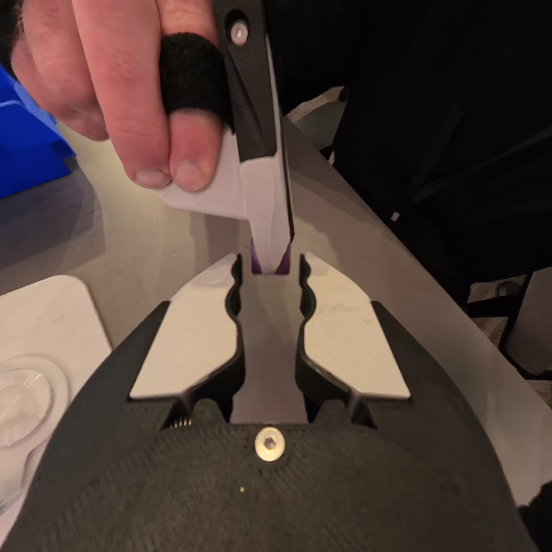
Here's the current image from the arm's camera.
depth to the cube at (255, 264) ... 0.125 m.
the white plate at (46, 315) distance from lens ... 0.248 m.
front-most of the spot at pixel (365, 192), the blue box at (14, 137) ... The blue box at (14, 137).
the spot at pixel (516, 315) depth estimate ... 0.418 m.
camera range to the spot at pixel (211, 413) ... 0.057 m.
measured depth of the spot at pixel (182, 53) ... 0.078 m.
